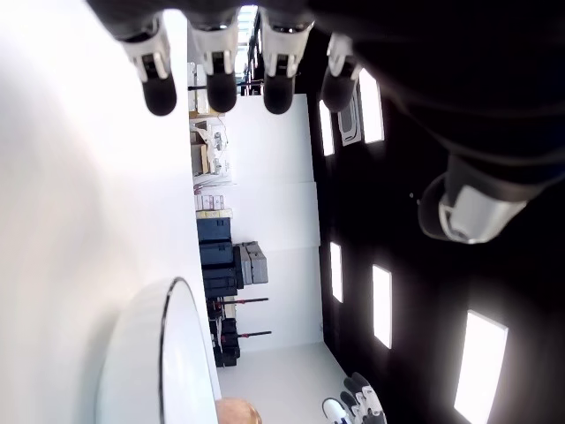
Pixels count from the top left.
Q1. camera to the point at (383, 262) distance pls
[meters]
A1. 3.37 meters.

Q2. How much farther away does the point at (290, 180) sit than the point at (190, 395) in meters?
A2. 4.24 meters.

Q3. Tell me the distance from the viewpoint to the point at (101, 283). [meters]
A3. 0.14 meters.

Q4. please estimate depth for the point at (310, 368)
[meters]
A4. 4.21 meters.

